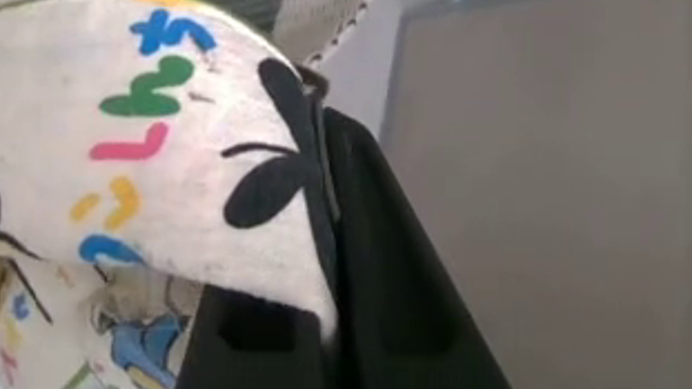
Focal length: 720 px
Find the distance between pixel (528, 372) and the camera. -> 45.2 inches.
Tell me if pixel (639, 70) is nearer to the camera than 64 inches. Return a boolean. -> True
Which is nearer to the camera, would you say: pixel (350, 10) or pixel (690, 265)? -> Pixel (350, 10).
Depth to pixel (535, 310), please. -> 46.4 inches.
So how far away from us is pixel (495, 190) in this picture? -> 51.1 inches.
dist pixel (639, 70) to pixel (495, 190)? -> 12.0 inches.
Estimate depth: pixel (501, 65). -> 55.1 inches.
